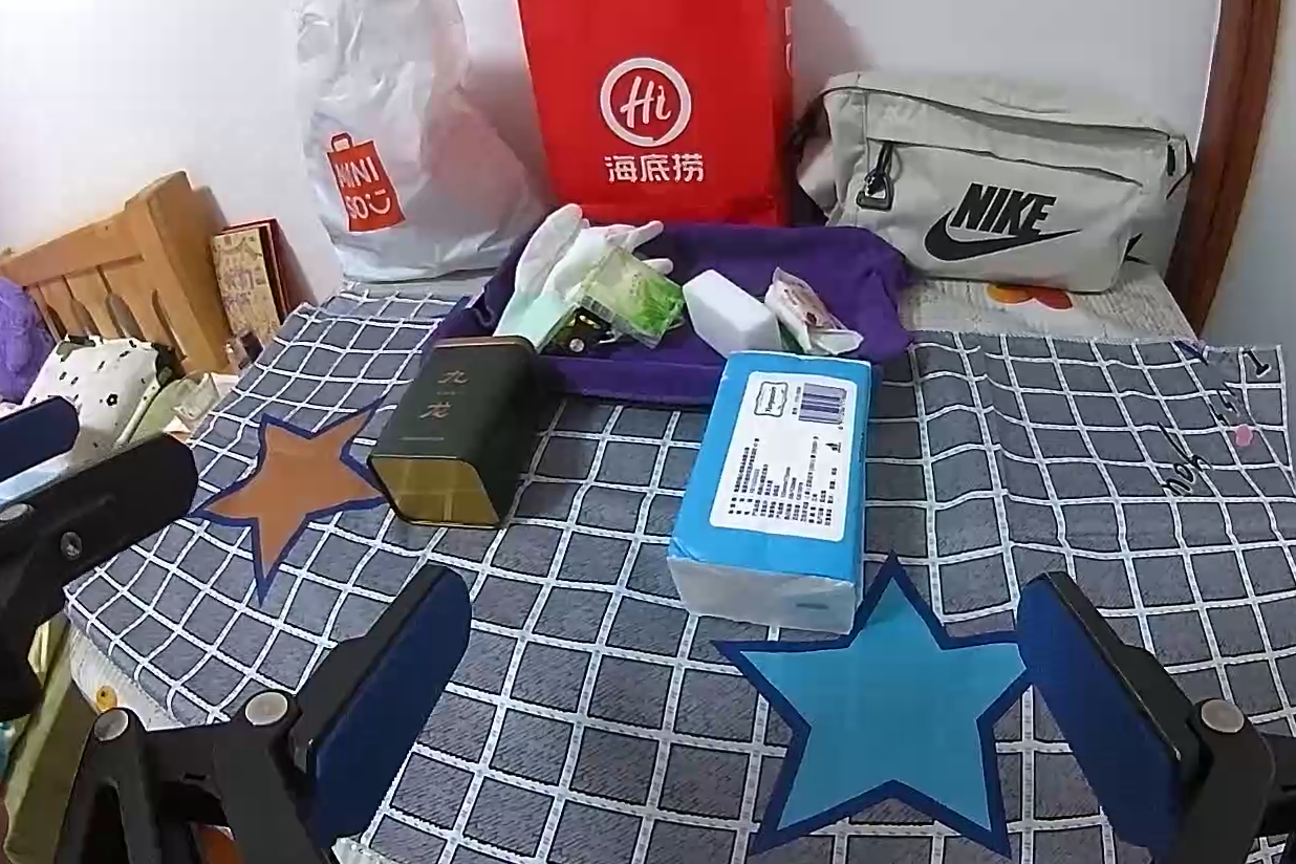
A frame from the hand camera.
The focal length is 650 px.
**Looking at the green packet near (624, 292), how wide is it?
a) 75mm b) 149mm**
a)

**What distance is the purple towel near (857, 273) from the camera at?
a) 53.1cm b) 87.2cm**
a)

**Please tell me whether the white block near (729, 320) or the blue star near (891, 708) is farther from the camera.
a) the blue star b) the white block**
b)

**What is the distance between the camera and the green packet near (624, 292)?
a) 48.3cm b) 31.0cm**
a)

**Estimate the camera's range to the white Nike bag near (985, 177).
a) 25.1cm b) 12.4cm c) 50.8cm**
c)

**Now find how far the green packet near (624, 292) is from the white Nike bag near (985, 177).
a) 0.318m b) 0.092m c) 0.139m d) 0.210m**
a)

